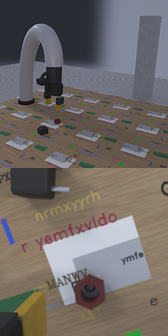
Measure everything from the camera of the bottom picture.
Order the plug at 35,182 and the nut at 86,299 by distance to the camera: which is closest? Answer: plug
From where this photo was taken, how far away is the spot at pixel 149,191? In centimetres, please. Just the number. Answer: 17.1
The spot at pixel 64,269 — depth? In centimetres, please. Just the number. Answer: 19.0
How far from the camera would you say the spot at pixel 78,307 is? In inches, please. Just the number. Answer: 7.6
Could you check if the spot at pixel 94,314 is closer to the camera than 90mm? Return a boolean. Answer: False
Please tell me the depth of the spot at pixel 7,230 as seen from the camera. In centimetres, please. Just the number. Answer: 19.2
